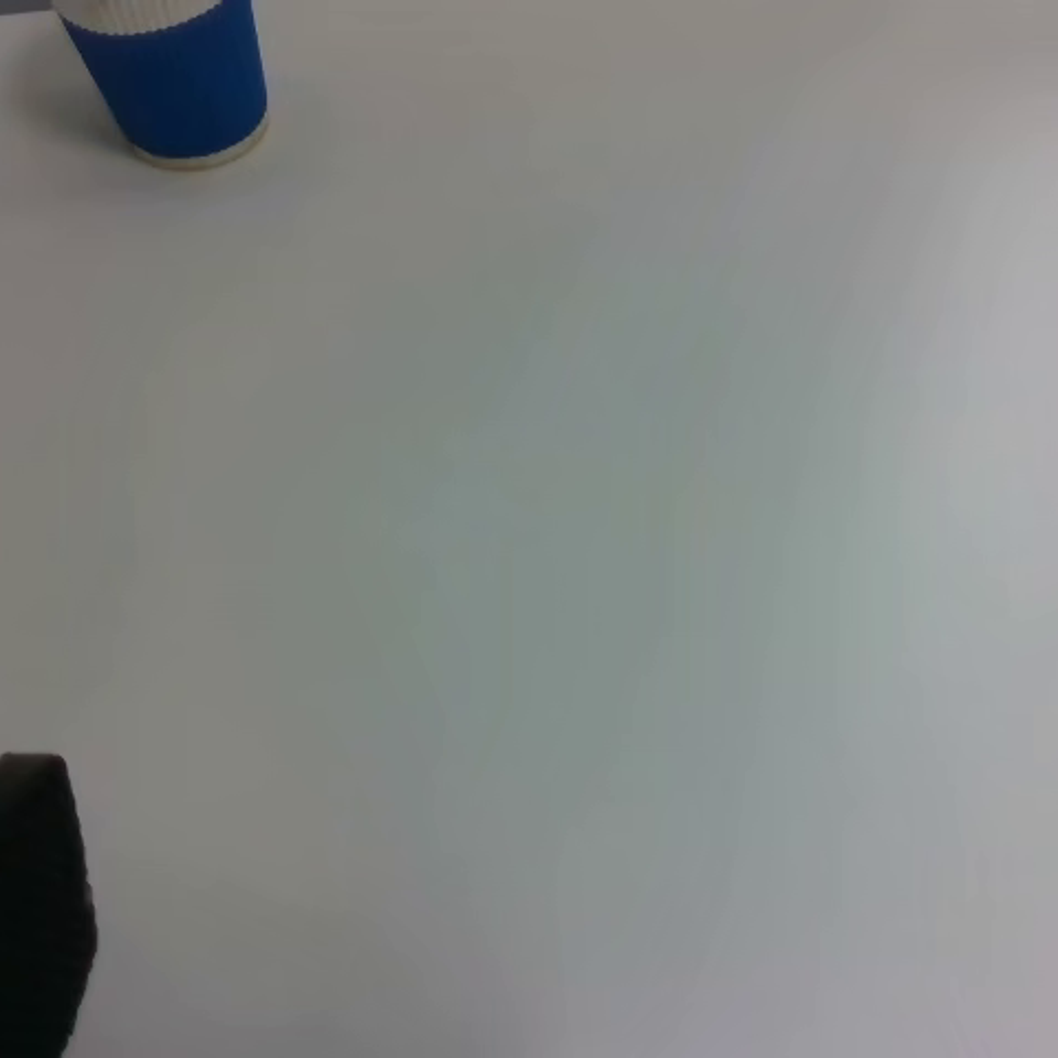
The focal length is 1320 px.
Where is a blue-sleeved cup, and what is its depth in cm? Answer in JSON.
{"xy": [166, 78], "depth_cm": 47.1}
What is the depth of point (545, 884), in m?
0.33
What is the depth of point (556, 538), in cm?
39.5
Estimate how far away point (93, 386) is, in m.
0.44
